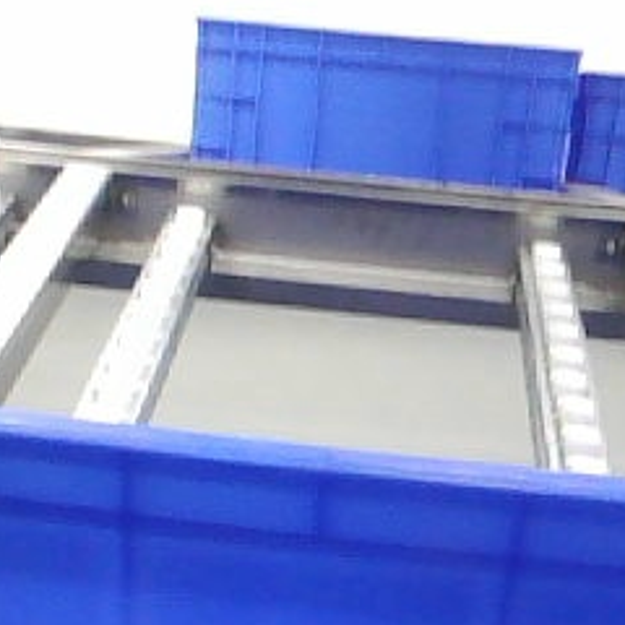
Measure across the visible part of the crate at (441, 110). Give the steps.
Real size ≈ 39.4 cm
Edge pixels: (196, 89), (569, 122)
Size in the image = √((569 - 196)² + (122 - 89)²) = 374 px
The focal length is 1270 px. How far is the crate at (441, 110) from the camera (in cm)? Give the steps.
Depth = focal length × real size / size in the image = 1270 × 39.4 / 374 = 133.8 cm
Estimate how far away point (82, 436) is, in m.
0.442
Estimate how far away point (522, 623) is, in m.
0.459
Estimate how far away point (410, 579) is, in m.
0.454
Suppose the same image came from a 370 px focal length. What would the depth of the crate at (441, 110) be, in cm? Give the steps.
Depth = focal length × real size / size in the image = 370 × 39.4 / 374 = 39.0 cm
